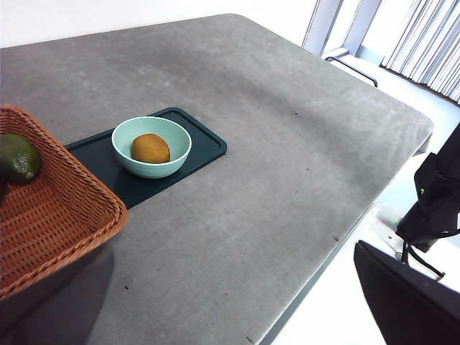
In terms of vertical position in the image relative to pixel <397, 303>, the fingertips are further up.
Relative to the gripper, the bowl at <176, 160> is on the left.
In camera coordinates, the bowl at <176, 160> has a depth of 49.6 cm.
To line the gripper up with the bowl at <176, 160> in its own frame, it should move 9.1 cm left and 8.5 cm down.
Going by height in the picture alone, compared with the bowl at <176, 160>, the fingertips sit lower.
